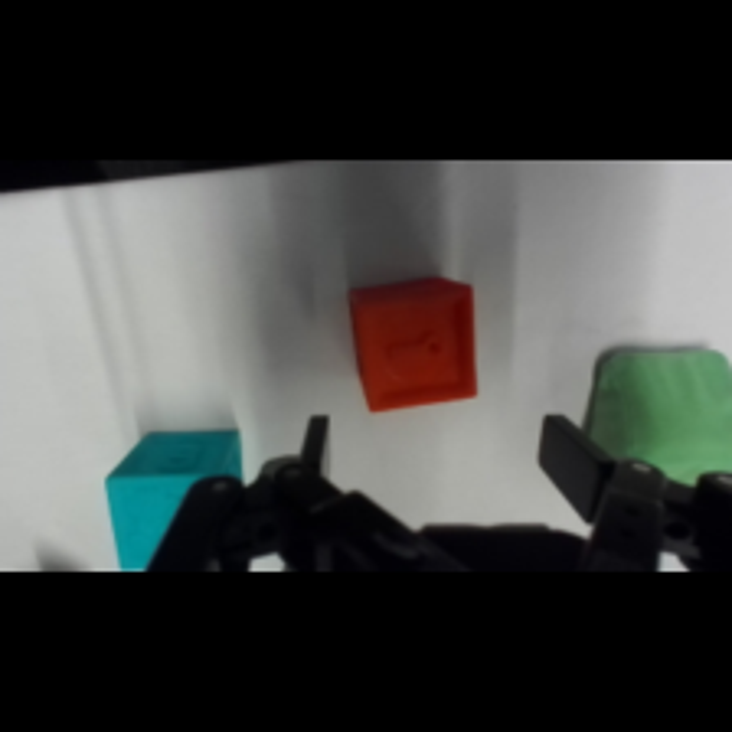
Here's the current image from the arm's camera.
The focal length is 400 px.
quick q: the point at (76, 465) under 19 inches from the cam? (yes/no) Yes.
Compute the depth of the point at (96, 285) in camera coordinates. 8.6 inches.
How big is the depth gap between the point at (14, 419) and the point at (204, 472)? 1.3 inches.
camera to the red cube located at (416, 341) distance pls 7.5 inches.
How far into the scene is the point at (83, 240), counting from the camera? 8.3 inches.
Depth of the point at (263, 299) from the viewer? 8.9 inches.
How far off is the point at (96, 285) from the red cube located at (416, 341)? 7.0 inches.
